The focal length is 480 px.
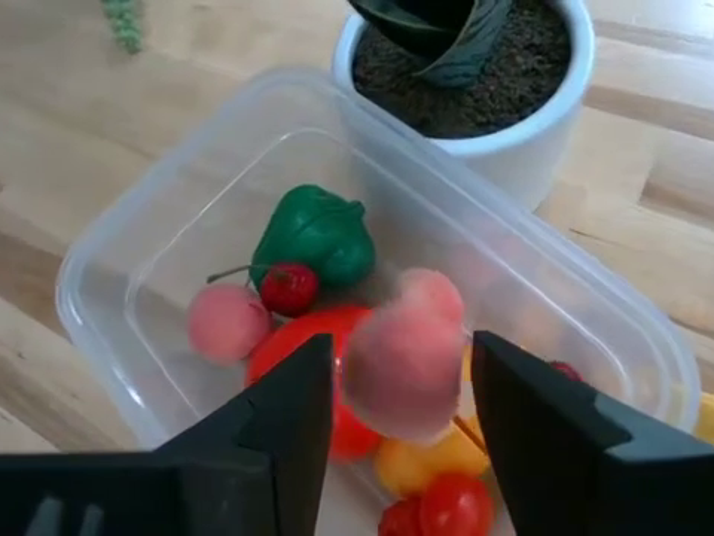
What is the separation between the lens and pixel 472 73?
0.552 feet

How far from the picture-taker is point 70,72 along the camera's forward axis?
1.081 ft

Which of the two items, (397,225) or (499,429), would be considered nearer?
(499,429)

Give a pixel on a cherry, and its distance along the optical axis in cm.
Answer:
(287, 283), 18.6 cm

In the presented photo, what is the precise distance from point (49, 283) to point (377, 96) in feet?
0.701

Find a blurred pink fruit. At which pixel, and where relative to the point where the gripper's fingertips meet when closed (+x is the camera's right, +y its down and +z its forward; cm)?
(402, 355), offset (-0.3, -0.1, -0.9)

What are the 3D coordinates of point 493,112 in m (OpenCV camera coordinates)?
(0.048, -0.054, 0.168)

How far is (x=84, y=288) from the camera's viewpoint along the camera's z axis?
0.530 feet

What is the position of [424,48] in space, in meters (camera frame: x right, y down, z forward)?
(0.021, -0.068, 0.150)

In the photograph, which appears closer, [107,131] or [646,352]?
[646,352]

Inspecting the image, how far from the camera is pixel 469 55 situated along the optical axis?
152 millimetres

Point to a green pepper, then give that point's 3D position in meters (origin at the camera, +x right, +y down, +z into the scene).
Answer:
(313,240), at (-0.018, -0.011, 0.197)

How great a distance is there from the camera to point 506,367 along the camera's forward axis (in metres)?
0.085

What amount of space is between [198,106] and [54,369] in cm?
16.9

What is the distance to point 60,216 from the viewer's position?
0.940 feet

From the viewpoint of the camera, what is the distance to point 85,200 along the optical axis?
287 millimetres

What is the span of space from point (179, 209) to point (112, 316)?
4.6cm

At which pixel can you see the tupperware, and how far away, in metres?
(103, 300), 0.168 metres

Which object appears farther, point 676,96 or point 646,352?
point 676,96

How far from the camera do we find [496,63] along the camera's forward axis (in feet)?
0.574

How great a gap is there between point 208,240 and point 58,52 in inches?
9.59
